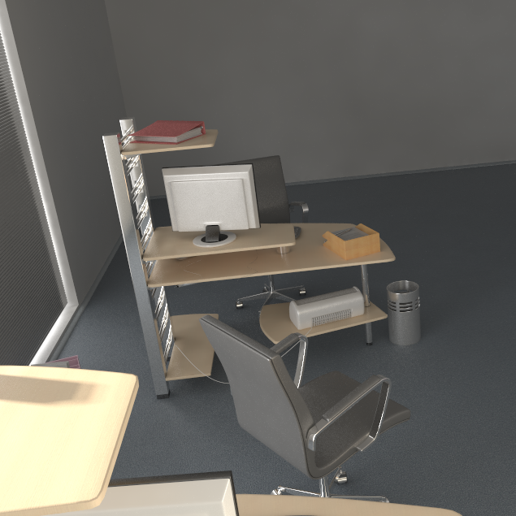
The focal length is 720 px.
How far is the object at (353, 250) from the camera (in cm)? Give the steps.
Endpoints: (324, 246), (380, 244)
Actual size ≈ 33.3 cm
Apparent size = sqrt((380 - 324)^2 + (246 - 244)^2) = 56 px
Depth = focal length * actual size / apparent size = 720 * 33.3 / 56 = 428.1 cm
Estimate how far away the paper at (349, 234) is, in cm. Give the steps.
Endpoints: (332, 233), (366, 233)
Actual size ≈ 20.3 cm
Apparent size = 366 - 332 = 34 px
Depth = focal length * actual size / apparent size = 720 * 20.3 / 34 = 429.9 cm
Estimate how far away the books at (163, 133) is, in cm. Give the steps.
Endpoints: (132, 133), (205, 133)
Actual size ≈ 39.7 cm
Apparent size = 205 - 132 = 73 px
Depth = focal length * actual size / apparent size = 720 * 39.7 / 73 = 391.6 cm
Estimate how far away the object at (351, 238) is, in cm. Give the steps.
Endpoints: (323, 236), (379, 239)
Actual size ≈ 33.4 cm
Apparent size = sqrt((379 - 323)^2 + (239 - 236)^2) = 56 px
Depth = focal length * actual size / apparent size = 720 * 33.4 / 56 = 429.4 cm
